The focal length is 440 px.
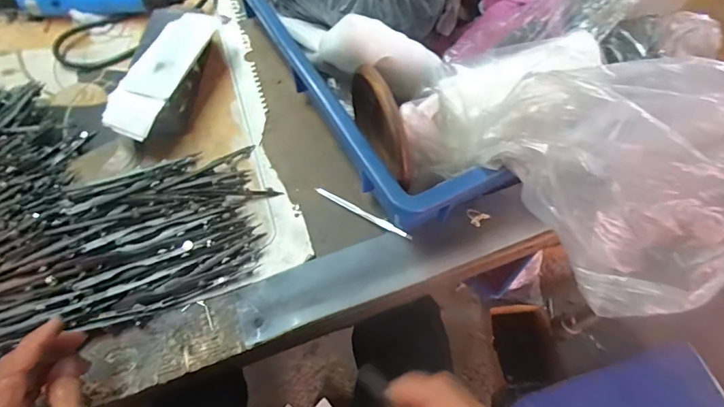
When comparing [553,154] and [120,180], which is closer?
[553,154]

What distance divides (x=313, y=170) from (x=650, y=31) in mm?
331

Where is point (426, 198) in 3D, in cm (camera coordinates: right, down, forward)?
(5.1, -0.4, 35.1)

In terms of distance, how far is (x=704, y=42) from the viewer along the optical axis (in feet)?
1.430

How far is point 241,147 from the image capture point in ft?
1.479

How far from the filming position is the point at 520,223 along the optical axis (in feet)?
1.344

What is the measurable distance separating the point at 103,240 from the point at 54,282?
47 mm

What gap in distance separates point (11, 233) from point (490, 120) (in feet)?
1.278

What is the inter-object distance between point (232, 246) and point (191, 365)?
103mm

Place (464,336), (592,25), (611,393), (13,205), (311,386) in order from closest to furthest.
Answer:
1. (13,205)
2. (592,25)
3. (611,393)
4. (311,386)
5. (464,336)

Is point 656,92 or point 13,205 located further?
point 13,205

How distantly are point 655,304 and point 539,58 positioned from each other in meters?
0.206

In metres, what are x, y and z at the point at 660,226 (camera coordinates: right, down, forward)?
(0.197, 0.016, 0.299)

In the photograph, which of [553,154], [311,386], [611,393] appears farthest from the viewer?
[311,386]

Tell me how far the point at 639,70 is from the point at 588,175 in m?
0.108

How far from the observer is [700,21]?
16.73 inches

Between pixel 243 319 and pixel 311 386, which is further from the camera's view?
pixel 311 386

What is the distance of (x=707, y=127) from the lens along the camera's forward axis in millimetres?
301

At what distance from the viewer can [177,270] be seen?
14.75 inches

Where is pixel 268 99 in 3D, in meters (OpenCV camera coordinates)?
(-0.105, -0.117, 0.493)

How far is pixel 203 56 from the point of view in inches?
19.76

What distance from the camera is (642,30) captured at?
0.406m

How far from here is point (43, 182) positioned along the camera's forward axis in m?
0.399
